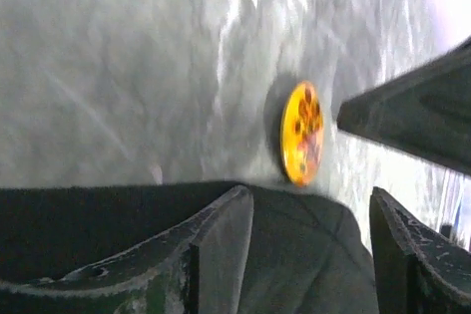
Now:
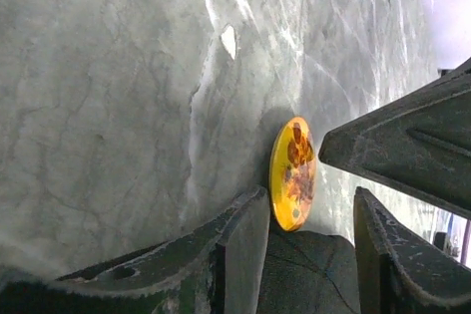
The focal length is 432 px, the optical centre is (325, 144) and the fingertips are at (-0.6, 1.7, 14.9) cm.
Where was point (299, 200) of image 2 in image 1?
[306, 157]
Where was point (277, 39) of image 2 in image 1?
[293, 0]
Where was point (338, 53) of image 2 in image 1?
[347, 25]
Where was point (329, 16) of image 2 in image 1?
out of view
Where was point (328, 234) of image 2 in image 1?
[335, 201]
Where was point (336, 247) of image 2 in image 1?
[344, 215]
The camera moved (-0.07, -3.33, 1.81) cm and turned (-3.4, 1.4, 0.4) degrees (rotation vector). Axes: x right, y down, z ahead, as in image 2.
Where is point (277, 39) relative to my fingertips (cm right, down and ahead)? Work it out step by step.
Match in image 1: (293, 0)
Lens distortion: small
Corrected for the turn = (293, 0) rotated by (3.4, -1.4, -0.4) degrees = (280, -29)
Parallax in y = -29 − 39 = -68 px
Pixels from centre = -29 − 144 = -173 px
Depth = (focal length × move down − pixels from centre × move ahead) / parallax = (432 × (-3.33) − (-173) × 1.81) / (-68) = (-1438.56 − (-313.13)) / (-68) = -1125.43 / (-68) = 16.6 cm
Right of the camera = (x − centre x) × depth / focal length = (277 − 325) × 16.6 / 432 = -1.8 cm
Down from the camera = (y − centre y) × depth / focal length = (39 − 144) × 16.6 / 432 = -4.0 cm
Offset = (right, down, depth) − fingertips = (-1.8, -4.0, 16.6) − (-0.6, 1.7, 14.9) = (-1.2, -5.7, 1.7) cm
Between the fingers? no
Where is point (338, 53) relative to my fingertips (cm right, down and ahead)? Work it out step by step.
Match in image 1: (347, 25)
Lens distortion: small
Corrected for the turn = (347, 25) rotated by (3.4, -1.4, -0.4) degrees = (336, -3)
Parallax in y = -3 − 53 = -56 px
Pixels from centre = -3 − 144 = -147 px
Depth = (focal length × move down − pixels from centre × move ahead) / parallax = (432 × (-3.33) − (-147) × 1.81) / (-56) = (-1438.56 − (-266.07)) / (-56) = -1172.49 / (-56) = 20.9 cm
Right of the camera = (x − centre x) × depth / focal length = (338 − 325) × 20.9 / 432 = 0.6 cm
Down from the camera = (y − centre y) × depth / focal length = (53 − 144) × 20.9 / 432 = -4.4 cm
Offset = (right, down, depth) − fingertips = (0.6, -4.4, 20.9) − (-0.6, 1.7, 14.9) = (1.2, -6.1, 6.0) cm
Between the fingers? no
